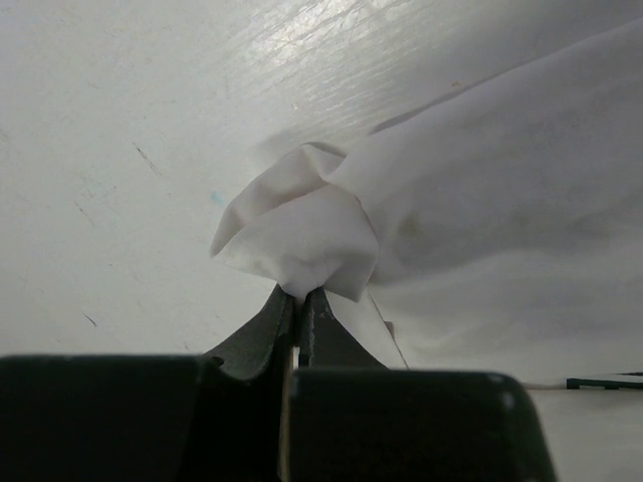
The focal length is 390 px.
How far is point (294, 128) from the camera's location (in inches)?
5.36

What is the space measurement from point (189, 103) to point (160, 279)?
0.111 meters

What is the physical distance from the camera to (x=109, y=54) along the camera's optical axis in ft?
0.467

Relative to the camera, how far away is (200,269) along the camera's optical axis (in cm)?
20.1

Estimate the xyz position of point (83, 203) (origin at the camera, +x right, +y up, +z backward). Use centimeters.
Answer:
(-12.1, 2.1, -20.0)

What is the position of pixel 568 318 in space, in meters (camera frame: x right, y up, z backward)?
(0.093, -0.028, -0.145)

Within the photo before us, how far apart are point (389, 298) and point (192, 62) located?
11.7 cm

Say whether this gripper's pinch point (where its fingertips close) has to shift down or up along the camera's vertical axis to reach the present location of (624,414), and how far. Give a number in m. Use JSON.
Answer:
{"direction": "down", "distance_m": 0.054}

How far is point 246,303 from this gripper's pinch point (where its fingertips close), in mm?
67

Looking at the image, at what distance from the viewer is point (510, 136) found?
4.51 inches

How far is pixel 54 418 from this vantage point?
1.21 inches

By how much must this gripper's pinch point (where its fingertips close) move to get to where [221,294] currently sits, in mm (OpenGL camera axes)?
(-46, -9, -59)

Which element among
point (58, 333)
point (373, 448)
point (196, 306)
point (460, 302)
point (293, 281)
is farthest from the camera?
point (58, 333)

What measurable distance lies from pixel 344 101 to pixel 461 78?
0.036 m

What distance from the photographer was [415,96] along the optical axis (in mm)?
117

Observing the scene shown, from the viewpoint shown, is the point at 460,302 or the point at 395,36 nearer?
the point at 395,36

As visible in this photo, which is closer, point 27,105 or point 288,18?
point 288,18

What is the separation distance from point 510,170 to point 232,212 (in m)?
0.102

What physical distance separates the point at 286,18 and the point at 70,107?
0.352 ft

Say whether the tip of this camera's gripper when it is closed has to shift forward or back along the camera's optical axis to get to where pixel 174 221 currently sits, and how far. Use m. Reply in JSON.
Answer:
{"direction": "forward", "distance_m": 0.036}

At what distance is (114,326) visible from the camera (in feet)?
0.895

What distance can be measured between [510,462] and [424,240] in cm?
11.9

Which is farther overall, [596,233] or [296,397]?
[596,233]

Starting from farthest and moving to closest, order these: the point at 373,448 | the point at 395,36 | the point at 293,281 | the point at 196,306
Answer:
the point at 196,306 > the point at 293,281 > the point at 395,36 > the point at 373,448

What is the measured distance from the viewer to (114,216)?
7.78 inches

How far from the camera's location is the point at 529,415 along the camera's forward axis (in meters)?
0.032

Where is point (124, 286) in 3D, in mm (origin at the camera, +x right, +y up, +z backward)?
(-118, -26, -236)
